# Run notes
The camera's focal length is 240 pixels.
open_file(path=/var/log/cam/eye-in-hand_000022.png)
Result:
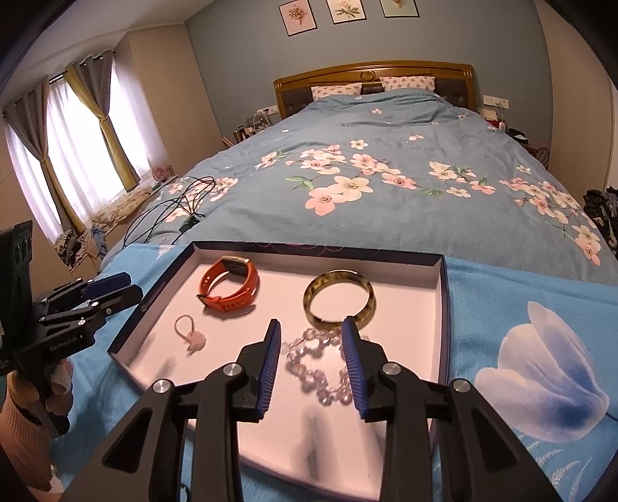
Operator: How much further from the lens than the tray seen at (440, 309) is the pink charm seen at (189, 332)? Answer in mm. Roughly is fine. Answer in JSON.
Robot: {"value_mm": 52}
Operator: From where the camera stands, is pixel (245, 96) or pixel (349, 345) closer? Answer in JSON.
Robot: {"value": "pixel (349, 345)"}
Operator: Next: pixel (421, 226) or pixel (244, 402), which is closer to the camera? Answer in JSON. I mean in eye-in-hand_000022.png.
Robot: {"value": "pixel (244, 402)"}
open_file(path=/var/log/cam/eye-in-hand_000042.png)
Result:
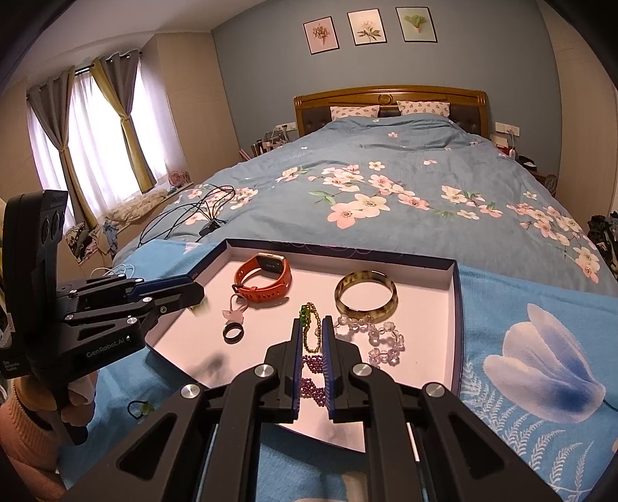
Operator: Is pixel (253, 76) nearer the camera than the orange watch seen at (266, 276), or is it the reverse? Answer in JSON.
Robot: {"value": "orange watch seen at (266, 276)"}
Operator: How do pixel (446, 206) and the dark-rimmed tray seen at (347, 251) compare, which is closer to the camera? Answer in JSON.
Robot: {"value": "dark-rimmed tray seen at (347, 251)"}
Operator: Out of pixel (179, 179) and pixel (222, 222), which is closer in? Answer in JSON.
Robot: {"value": "pixel (222, 222)"}
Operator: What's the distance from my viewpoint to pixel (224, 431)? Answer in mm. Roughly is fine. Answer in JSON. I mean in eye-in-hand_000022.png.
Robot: {"value_mm": 49}
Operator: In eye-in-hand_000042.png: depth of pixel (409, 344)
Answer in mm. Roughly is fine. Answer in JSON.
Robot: {"value_mm": 180}
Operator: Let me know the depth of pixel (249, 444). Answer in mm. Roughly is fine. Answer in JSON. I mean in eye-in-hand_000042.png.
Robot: {"value_mm": 44}
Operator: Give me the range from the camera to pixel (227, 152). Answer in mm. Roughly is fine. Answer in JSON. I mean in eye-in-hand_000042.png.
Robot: {"value_mm": 2511}
